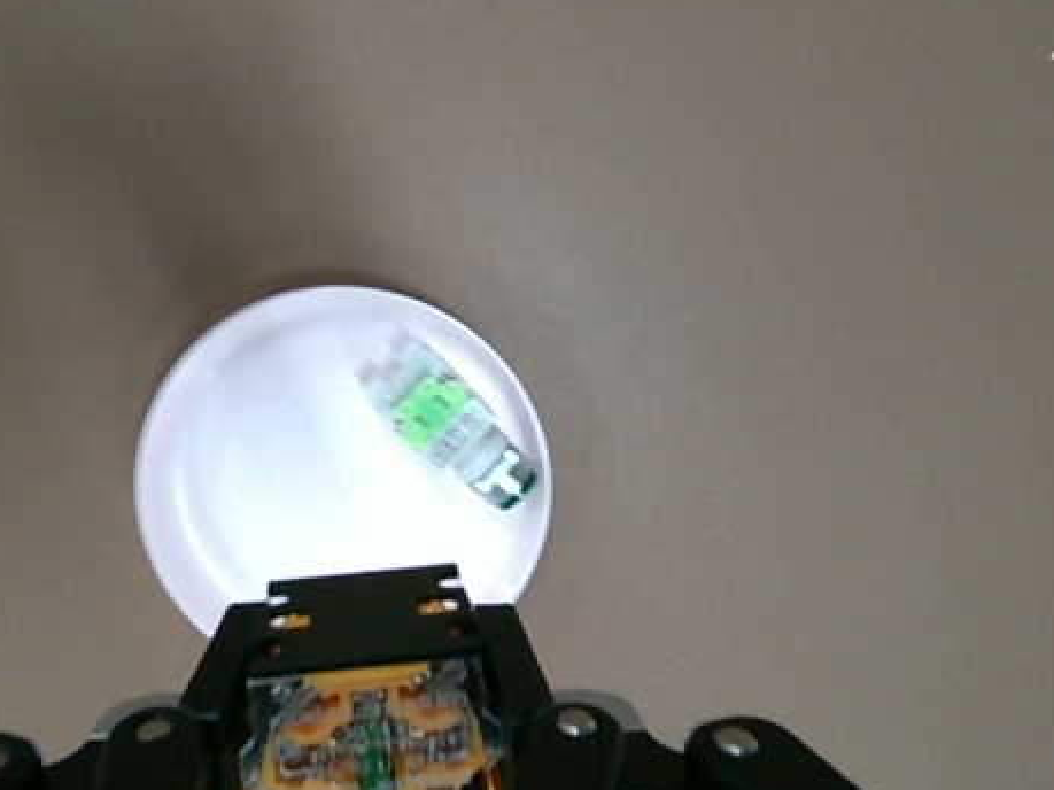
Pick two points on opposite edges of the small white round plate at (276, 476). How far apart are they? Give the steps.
Actual span ≈ 18.2 cm
Edge pixels: (135, 475), (542, 429)
Span in the image = √((542 − 135)² + (475 − 429)²) = 410 px
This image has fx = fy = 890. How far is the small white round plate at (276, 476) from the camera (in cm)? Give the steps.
Depth = focal length × actual span / span in the image = 890 × 18.2 / 410 = 39.5 cm
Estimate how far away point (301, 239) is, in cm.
40.0
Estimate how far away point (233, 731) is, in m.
0.128
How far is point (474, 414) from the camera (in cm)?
37.9
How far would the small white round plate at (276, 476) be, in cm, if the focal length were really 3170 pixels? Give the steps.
Depth = focal length × actual span / span in the image = 3170 × 18.2 / 410 = 140.7 cm
